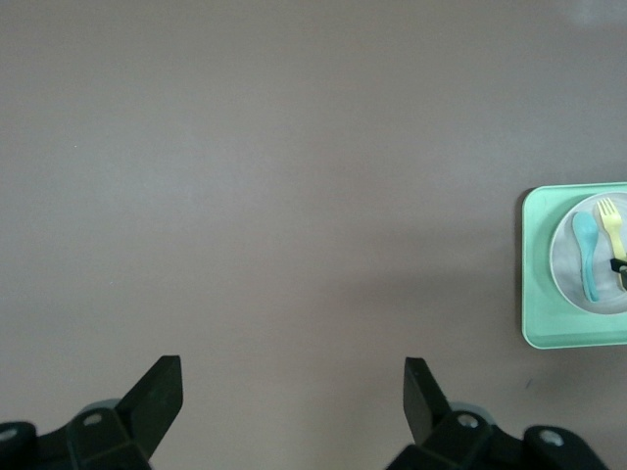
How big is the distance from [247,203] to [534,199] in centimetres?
45.0

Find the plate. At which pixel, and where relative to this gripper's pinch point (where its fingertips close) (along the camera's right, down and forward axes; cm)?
(565, 268), offset (40.7, -1.5, 43.4)

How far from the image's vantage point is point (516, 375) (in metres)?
0.63

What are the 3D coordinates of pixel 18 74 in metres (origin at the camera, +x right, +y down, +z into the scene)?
(-0.447, -0.246, 0.565)

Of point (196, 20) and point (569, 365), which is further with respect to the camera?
point (569, 365)

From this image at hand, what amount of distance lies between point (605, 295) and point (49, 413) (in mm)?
920

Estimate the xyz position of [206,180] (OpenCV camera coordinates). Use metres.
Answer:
(-0.170, -0.090, 0.586)

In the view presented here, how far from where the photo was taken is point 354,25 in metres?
0.57

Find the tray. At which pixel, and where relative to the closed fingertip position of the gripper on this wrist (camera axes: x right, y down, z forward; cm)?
(533,295), offset (36.1, 2.8, 44.5)

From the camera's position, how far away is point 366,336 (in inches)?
24.19

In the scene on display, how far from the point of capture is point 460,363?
623mm

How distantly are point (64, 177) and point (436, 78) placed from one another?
0.59m

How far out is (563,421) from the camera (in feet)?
2.09

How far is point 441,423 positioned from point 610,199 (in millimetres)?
650

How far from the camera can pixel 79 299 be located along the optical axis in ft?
1.96

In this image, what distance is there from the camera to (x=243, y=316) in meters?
0.61

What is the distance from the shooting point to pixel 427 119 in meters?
0.58

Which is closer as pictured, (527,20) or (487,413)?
(527,20)
